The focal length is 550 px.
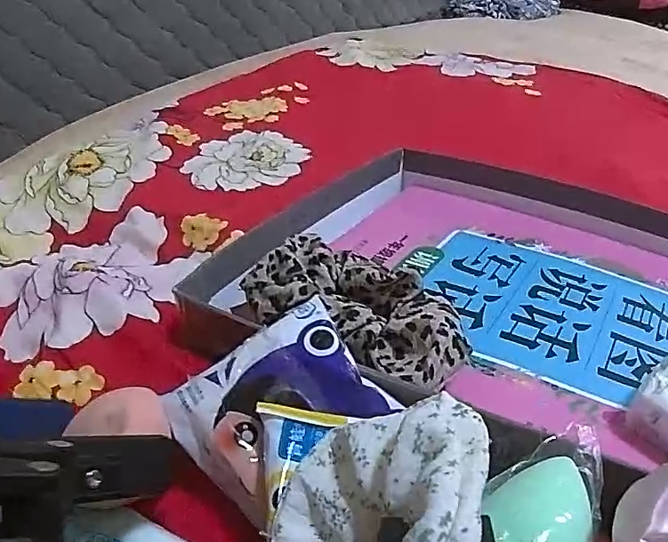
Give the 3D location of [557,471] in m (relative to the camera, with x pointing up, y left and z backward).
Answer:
(-0.057, -0.064, -0.140)

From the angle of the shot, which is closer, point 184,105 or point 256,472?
point 256,472

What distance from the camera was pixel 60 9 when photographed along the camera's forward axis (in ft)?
1.892

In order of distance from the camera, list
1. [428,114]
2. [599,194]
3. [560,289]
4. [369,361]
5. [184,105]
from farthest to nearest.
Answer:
[184,105]
[428,114]
[599,194]
[560,289]
[369,361]

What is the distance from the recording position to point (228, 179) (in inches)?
16.53

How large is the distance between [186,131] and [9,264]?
222mm

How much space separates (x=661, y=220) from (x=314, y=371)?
0.262 metres

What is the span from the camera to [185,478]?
19.9 cm

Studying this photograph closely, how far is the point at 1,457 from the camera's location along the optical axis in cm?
10.9

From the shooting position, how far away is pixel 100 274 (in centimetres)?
29.6

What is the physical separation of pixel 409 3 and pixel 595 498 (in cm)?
125.0

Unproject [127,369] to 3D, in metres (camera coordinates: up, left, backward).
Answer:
(-0.042, 0.099, -0.245)

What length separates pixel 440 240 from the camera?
1.117ft

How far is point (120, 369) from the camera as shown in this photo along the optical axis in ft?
0.804

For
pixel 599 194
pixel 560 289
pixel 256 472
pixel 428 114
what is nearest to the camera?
pixel 256 472

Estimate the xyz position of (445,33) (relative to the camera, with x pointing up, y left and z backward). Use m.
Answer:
(0.449, -0.181, -0.934)

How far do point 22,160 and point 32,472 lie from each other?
1.833 feet

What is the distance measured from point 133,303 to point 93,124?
1.356 ft

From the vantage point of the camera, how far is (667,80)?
777mm

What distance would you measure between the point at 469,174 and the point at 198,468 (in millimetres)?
277

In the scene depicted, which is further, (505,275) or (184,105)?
(184,105)

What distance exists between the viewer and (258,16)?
2.769 ft

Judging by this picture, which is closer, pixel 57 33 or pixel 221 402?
pixel 221 402
